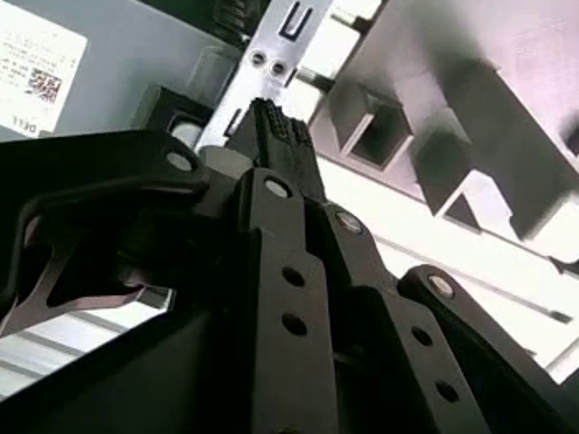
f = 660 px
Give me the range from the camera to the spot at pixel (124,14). 19.7 centimetres
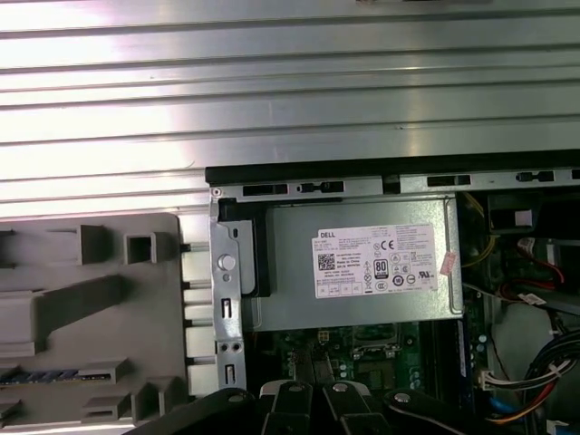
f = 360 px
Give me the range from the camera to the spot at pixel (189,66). 38.7 centimetres
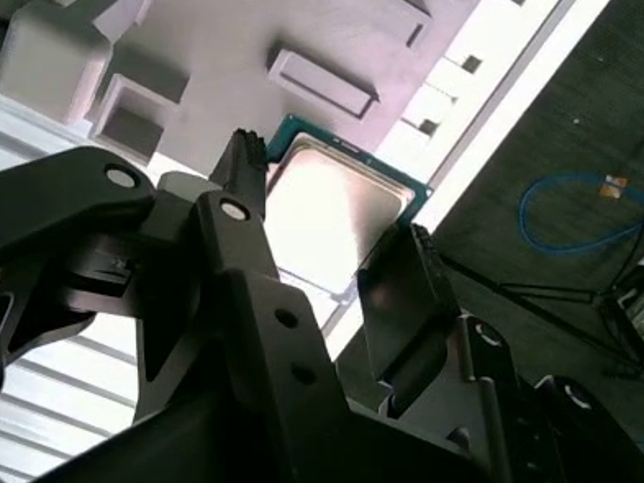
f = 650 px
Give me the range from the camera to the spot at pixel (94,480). 6.2 centimetres
